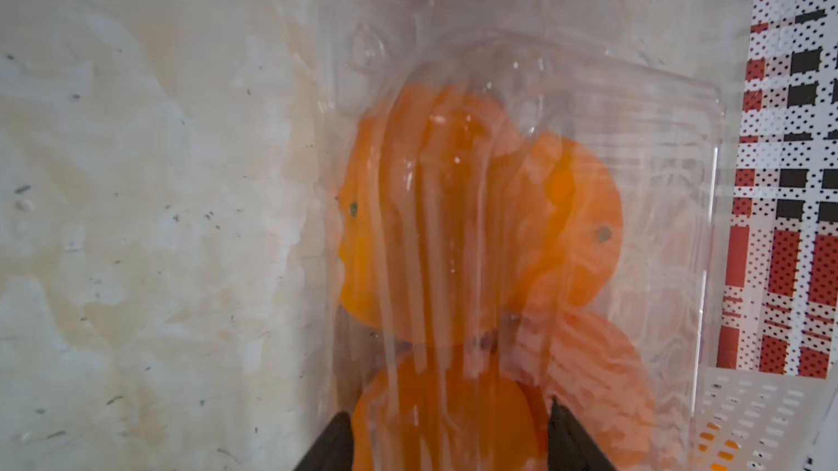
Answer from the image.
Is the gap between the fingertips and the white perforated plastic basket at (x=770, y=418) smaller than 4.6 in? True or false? False
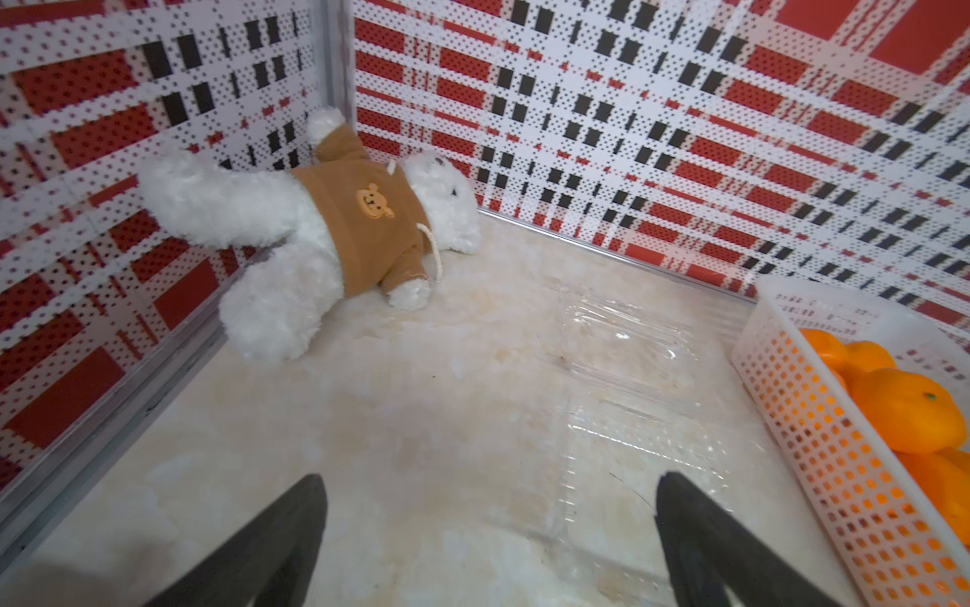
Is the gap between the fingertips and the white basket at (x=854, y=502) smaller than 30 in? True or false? True
